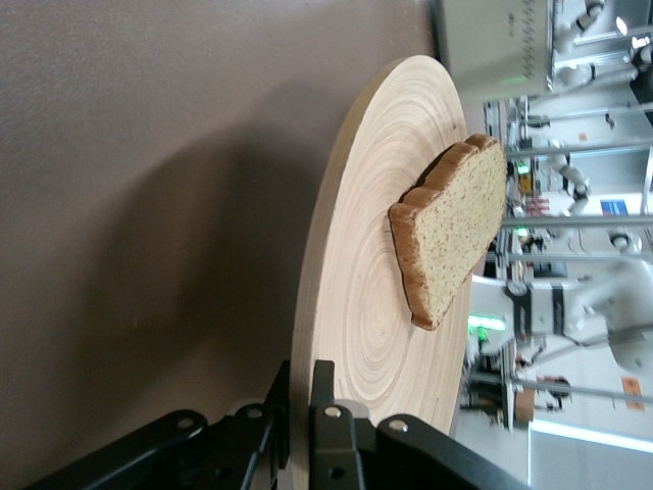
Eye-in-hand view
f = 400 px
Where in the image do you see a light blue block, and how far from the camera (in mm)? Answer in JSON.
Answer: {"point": null, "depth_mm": null}
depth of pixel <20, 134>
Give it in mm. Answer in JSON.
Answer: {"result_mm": 132}
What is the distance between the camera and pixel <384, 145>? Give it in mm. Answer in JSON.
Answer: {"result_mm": 217}
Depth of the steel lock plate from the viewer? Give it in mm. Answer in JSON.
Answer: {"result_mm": null}
